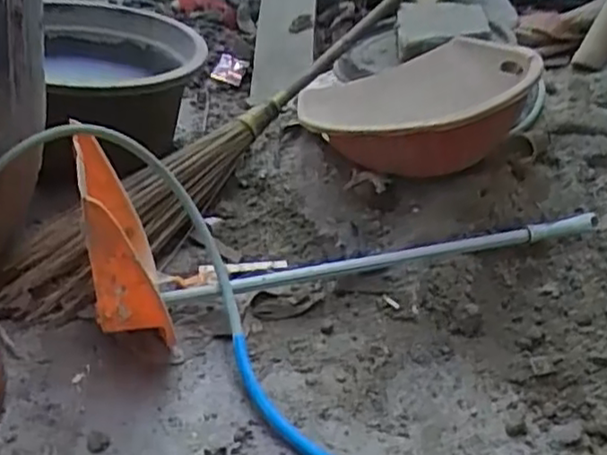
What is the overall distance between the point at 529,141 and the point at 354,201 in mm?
377

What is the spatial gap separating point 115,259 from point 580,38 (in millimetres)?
1307

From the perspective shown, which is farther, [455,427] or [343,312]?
[343,312]

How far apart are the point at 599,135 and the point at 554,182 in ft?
0.60

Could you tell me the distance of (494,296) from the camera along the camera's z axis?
1.14 meters

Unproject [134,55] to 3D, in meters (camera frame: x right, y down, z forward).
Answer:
(-0.434, -0.440, 1.760)

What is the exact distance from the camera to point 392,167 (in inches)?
48.38

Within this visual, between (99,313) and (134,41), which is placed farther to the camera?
(134,41)

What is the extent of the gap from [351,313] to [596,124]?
75.5 cm

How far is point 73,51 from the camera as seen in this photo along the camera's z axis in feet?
6.22

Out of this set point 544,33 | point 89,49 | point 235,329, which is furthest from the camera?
point 89,49

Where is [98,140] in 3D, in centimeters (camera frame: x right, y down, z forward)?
(-32.0, -13.6, 107.1)

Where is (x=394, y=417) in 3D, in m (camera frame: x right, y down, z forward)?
(0.123, 0.259, 0.935)

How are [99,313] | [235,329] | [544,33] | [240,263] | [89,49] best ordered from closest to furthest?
[99,313] → [235,329] → [240,263] → [544,33] → [89,49]

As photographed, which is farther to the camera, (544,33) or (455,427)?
(544,33)

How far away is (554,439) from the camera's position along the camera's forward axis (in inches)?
37.80

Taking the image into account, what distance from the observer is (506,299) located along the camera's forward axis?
45.24 inches

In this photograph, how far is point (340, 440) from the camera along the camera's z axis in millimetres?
875

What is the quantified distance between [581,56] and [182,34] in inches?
42.27

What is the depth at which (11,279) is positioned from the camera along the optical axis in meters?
1.14

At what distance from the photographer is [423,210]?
4.079 feet

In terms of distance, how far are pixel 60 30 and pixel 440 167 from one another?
118.4 cm

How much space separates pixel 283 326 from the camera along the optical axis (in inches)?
42.91
